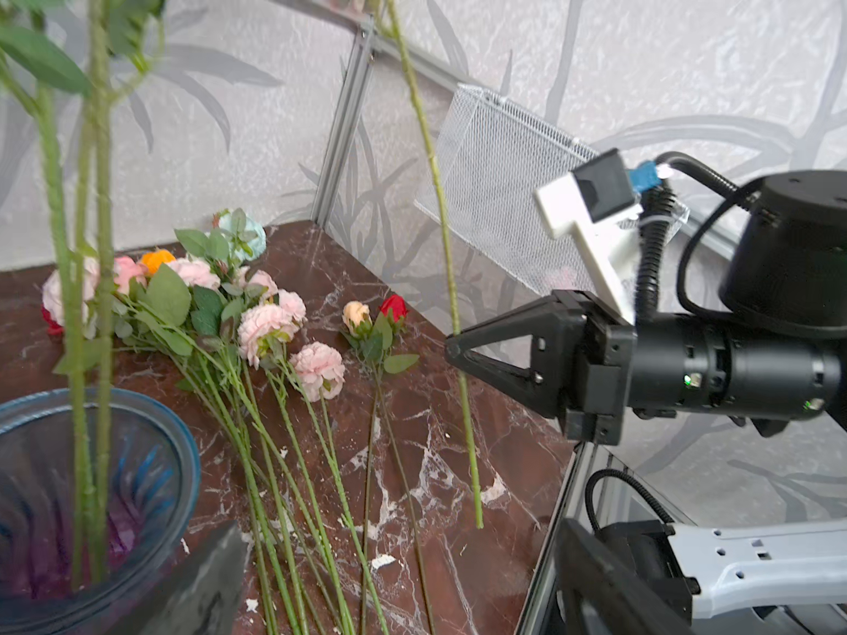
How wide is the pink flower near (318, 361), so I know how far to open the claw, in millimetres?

60 mm

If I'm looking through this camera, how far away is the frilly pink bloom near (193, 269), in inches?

17.9 in

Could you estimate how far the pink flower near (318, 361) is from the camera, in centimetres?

49.2 cm

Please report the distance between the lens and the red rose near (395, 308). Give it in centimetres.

66.4 cm

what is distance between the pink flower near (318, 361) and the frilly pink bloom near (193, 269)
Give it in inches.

7.3 in

